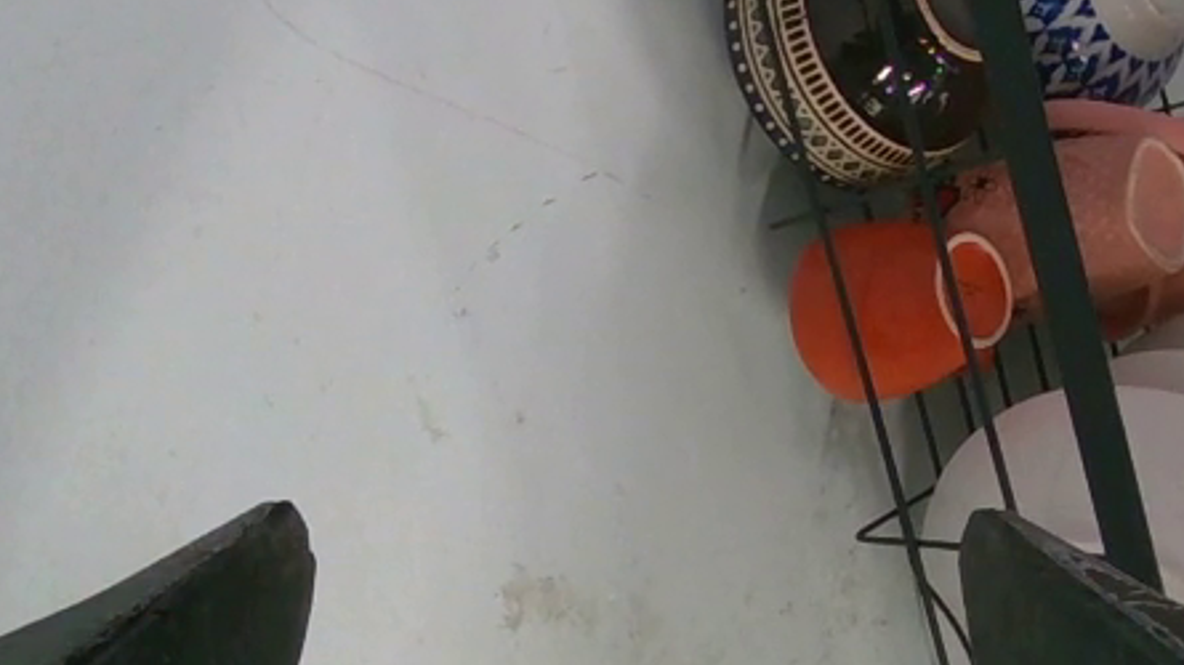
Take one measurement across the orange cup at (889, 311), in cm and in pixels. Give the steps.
Physical span ≈ 7.3 cm
Edge pixels: (791, 311), (1012, 311)
Span in the image = 1012 - 791 = 221 px
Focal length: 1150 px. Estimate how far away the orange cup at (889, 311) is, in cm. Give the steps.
Distance = focal length × physical span / span in the image = 1150 × 7.3 / 221 = 38.0 cm
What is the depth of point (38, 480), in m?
0.296
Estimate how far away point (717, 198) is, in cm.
42.2
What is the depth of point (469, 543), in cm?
35.9
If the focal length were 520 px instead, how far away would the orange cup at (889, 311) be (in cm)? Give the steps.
Distance = focal length × physical span / span in the image = 520 × 7.3 / 221 = 17.2 cm
